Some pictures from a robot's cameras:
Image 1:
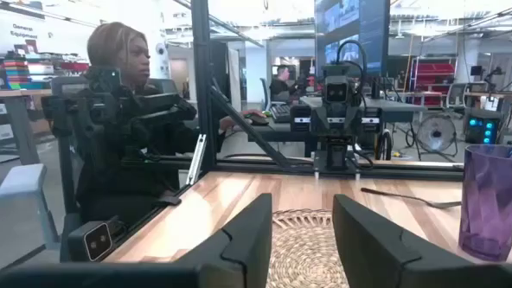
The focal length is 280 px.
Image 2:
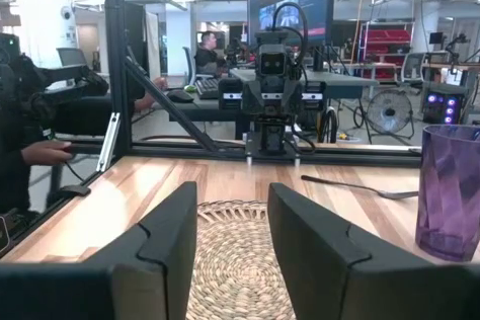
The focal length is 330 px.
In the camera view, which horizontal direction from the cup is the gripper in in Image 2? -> left
